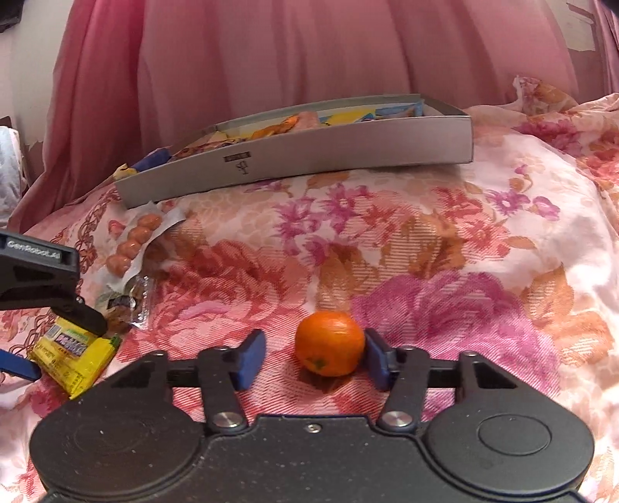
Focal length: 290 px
**Find the distance between point (x=65, y=266) and the camera.**
117 mm.

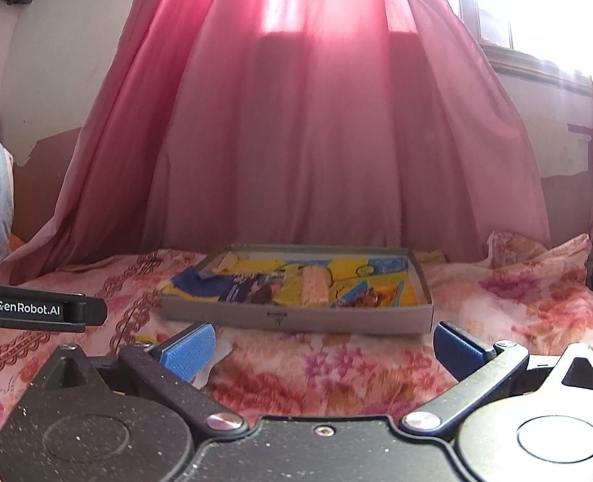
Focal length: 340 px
**Find the distance between point (x=321, y=171) and the camera.**
722 mm.

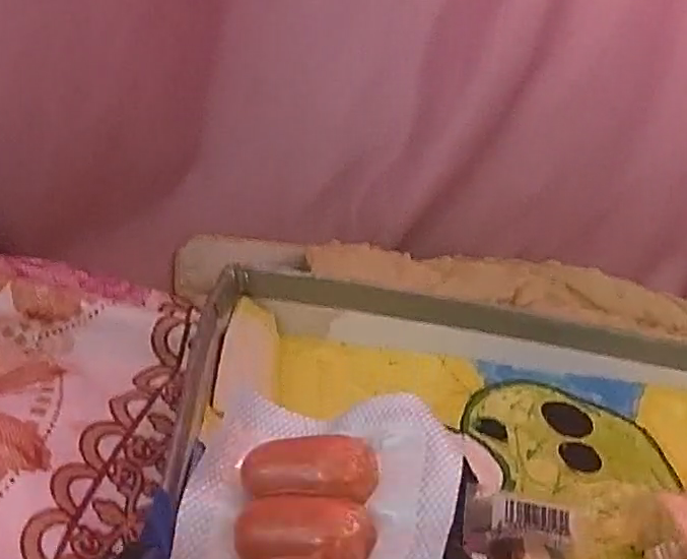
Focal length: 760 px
**Find the distance between point (x=149, y=153) and the camera.**
428 mm.

